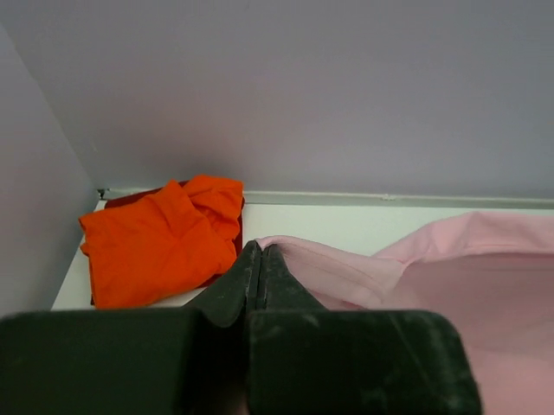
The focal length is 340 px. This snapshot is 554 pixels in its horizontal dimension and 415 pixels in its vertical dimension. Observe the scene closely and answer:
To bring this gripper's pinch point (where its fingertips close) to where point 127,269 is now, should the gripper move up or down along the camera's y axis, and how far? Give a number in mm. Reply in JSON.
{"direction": "down", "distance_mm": 71}

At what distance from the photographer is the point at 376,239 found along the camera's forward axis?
641 millimetres

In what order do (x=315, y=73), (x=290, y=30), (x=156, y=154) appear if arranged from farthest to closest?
(x=156, y=154)
(x=315, y=73)
(x=290, y=30)

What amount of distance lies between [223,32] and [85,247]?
386mm

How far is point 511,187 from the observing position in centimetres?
70.5

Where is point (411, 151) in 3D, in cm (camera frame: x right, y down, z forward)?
(24.7, -11.4, 63.0)

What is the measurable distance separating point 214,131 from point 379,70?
288 millimetres

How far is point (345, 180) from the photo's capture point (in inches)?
27.26

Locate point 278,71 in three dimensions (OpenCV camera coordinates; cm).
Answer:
(-0.2, -21.2, 50.5)

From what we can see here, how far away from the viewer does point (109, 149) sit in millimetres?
629

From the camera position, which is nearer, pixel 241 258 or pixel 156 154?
pixel 241 258

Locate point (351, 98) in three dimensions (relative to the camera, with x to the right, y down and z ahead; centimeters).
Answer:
(11.6, -18.2, 54.1)

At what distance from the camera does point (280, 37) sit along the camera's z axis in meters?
0.466

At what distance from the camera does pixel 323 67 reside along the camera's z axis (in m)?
0.499

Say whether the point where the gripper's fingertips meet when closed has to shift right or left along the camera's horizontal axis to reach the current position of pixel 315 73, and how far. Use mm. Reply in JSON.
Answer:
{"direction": "right", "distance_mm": 60}

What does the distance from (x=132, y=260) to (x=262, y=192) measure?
0.294 meters

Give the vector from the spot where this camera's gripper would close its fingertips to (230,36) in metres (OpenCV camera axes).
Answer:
(-0.062, -0.259, 0.316)

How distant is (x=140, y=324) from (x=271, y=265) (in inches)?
3.16

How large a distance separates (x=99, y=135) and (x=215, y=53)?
0.276m

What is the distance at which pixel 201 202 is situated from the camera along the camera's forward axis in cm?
60.0

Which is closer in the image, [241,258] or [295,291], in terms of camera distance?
[295,291]

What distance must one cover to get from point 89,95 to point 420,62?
515 millimetres

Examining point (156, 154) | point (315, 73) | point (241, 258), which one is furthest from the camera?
point (156, 154)

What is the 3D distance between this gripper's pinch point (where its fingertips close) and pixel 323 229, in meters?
0.511

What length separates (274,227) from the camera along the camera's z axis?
25.62 inches

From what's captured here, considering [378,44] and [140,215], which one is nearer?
[378,44]

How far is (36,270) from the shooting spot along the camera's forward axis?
0.542 m
